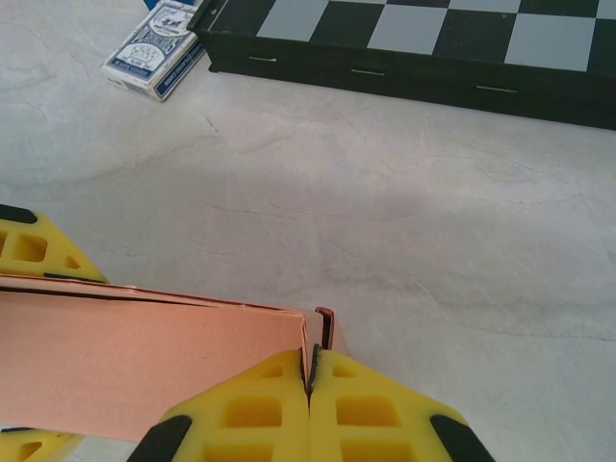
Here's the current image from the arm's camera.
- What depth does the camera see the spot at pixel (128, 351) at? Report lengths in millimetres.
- 115 mm.
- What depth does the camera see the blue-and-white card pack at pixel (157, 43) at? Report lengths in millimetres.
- 312 mm.
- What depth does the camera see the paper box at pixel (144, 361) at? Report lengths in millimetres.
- 114 mm.
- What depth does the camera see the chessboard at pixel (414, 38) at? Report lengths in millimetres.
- 229 mm.
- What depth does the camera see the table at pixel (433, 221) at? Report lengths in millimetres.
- 221 mm.
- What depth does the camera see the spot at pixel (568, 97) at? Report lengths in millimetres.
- 211 mm.
